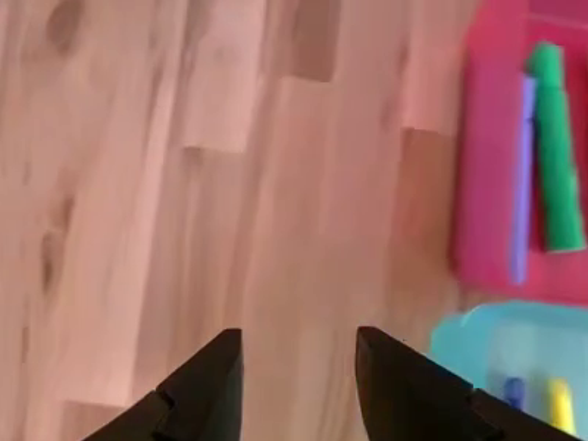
Would it be wrong to say the part of the pink tray at column 575, row 140 is in the right half of the picture? No.
If the robot turns its camera a little to the left, does the pink tray at column 575, row 140 move toward the middle of the view? No.
